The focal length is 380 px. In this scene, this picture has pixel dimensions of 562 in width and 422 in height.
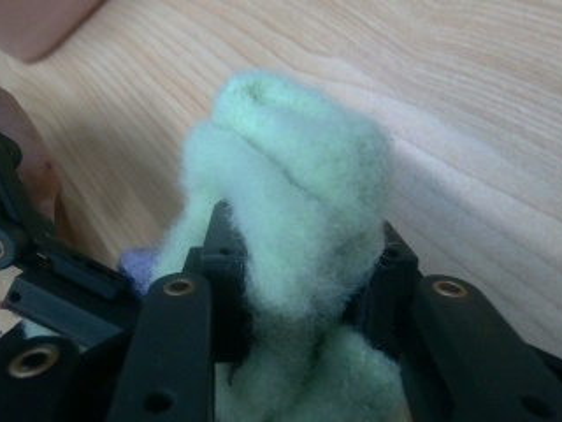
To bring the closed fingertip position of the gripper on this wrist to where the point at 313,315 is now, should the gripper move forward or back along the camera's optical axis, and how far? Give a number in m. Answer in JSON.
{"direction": "back", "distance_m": 0.036}

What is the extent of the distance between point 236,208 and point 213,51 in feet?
0.426

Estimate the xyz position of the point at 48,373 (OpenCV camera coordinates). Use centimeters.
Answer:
(-3.1, 2.2, 4.9)

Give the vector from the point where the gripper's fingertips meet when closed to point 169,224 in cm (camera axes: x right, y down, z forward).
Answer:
(-4.6, -0.1, 3.8)

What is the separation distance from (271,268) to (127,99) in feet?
0.517

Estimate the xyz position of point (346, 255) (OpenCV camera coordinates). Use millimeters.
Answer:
(13, 9, 76)

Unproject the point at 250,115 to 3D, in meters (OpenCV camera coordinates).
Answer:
(-0.007, -0.020, 0.080)

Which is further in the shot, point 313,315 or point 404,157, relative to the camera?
point 404,157

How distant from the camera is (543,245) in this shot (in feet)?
0.351

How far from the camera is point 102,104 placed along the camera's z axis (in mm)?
196

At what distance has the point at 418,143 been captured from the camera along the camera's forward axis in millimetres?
130

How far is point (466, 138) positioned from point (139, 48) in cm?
17.1

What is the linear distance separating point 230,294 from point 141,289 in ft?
0.080

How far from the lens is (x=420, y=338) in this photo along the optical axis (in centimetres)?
6.9

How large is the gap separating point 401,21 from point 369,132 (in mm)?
102

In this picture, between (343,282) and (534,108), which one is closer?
(343,282)

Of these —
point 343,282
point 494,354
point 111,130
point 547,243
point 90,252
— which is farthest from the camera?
point 111,130

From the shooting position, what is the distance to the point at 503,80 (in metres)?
0.129

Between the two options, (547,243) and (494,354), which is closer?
(494,354)

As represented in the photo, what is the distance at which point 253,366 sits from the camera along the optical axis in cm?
7.8

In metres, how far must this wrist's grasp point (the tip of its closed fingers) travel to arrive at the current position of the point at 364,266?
0.039

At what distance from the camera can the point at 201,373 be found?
1.95 inches

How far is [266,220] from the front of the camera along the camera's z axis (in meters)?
0.072

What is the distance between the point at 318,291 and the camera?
75 mm

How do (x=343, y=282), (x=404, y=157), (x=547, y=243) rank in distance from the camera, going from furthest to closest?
(x=404, y=157) > (x=547, y=243) > (x=343, y=282)

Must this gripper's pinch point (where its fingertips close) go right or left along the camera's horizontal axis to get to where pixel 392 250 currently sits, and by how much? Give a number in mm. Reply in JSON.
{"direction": "right", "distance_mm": 22}
